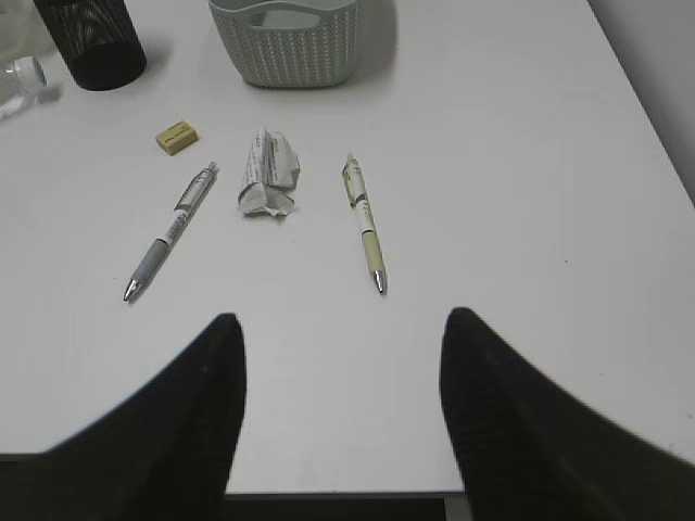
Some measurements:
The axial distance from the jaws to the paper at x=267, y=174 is 32.2 centimeters.
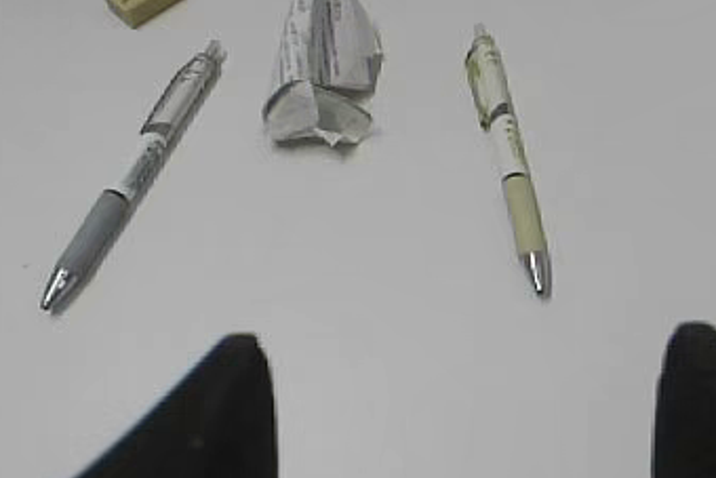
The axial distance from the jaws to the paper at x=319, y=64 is 32.2 centimeters.
